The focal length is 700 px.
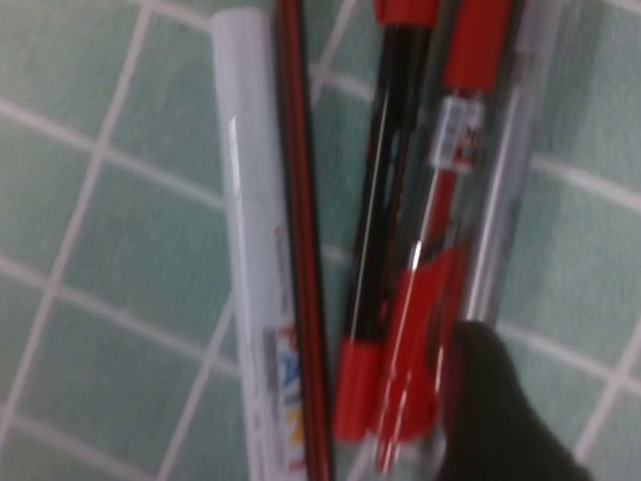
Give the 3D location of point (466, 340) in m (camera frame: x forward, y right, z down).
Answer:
(0.102, 0.021, 0.015)

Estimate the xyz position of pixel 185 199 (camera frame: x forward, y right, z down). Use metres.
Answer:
(0.188, -0.037, -0.011)

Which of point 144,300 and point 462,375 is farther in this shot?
point 144,300

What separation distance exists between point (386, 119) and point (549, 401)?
82 millimetres

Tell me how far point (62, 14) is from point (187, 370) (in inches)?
4.04

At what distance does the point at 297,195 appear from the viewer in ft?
0.576

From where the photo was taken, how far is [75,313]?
19.8 centimetres

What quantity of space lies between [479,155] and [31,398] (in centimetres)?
14.3

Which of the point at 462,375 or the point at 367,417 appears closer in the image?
the point at 462,375

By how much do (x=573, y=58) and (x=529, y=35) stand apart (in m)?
0.012

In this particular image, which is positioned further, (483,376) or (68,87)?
(68,87)

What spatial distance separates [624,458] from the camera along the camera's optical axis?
0.580 feet

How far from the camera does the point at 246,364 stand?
179 mm

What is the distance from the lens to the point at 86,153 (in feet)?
0.629

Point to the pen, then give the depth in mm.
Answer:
(514, 174), 174 mm

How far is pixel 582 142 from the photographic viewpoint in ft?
0.560

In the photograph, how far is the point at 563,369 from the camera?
0.177 metres

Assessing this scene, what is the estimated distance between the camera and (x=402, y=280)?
0.172m
